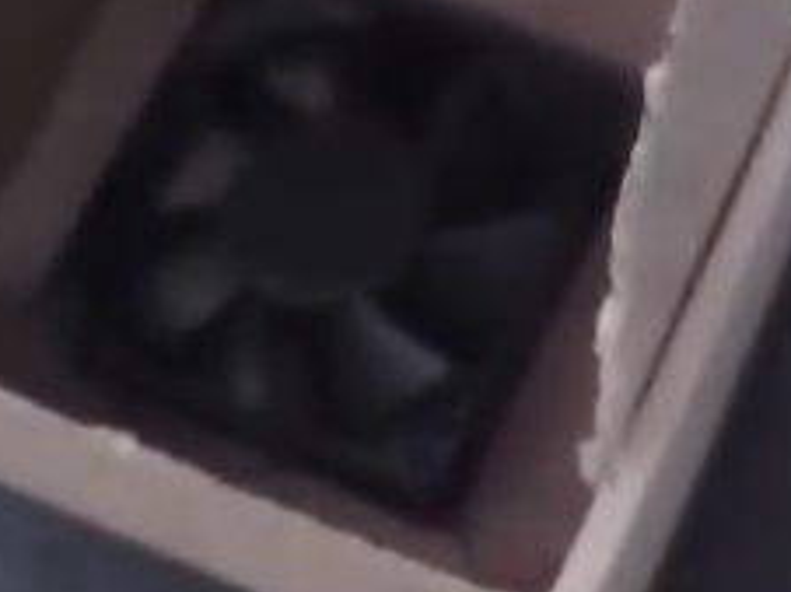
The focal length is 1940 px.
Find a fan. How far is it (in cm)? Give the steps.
Pixel: (348, 208)
Endpoints: (146, 118), (544, 316)
Span in the image = sqrt((544 - 146)^2 + (316 - 118)^2) = 445 px
Real span: about 9.3 cm
Depth = focal length * real span / span in the image = 1940 * 9.3 / 445 = 40.5 cm
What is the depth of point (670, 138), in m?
0.28
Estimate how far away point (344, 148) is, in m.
0.38
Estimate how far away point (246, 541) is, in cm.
34.1
